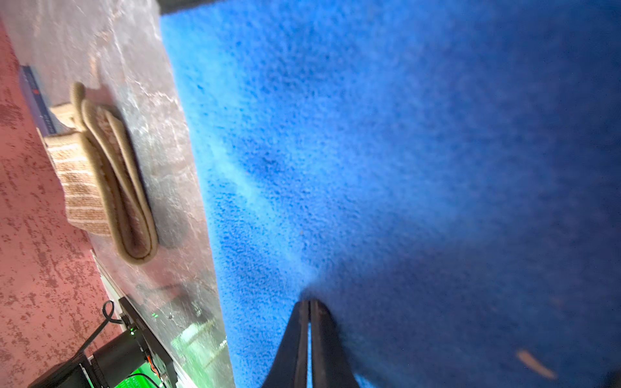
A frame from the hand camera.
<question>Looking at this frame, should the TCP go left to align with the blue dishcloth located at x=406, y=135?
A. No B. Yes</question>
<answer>A</answer>
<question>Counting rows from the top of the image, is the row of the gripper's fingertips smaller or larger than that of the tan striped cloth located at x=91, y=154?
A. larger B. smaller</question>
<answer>A</answer>
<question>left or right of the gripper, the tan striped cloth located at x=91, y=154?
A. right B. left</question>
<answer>B</answer>
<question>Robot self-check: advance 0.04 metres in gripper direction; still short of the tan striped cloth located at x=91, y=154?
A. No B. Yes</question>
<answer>B</answer>
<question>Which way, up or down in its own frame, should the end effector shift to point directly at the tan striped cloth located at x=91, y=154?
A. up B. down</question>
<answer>A</answer>
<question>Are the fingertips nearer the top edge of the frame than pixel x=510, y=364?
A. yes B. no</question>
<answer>A</answer>
